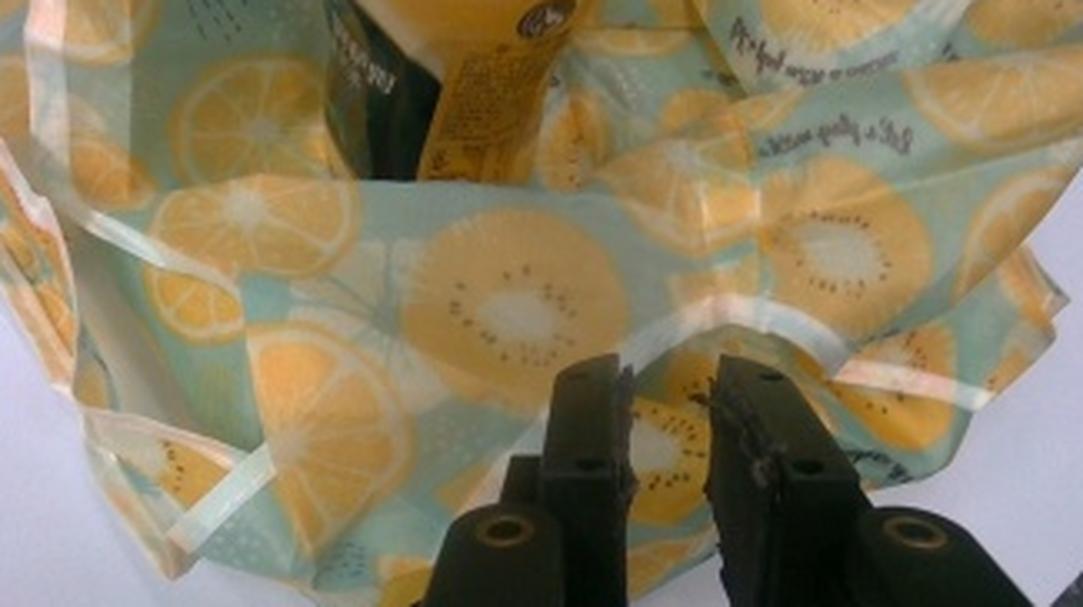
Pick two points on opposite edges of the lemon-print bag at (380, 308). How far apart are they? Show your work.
Physical span ≈ 28.3 cm
Edges: (14, 308), (1058, 308)
Span in the image = 1058 - 14 = 1044 px
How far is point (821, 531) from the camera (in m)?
0.077
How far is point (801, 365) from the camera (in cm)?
16.9
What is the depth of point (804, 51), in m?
0.199
